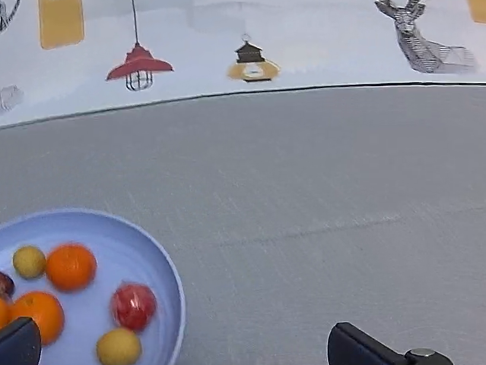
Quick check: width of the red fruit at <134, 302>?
2.9cm
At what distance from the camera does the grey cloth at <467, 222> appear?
32.7cm
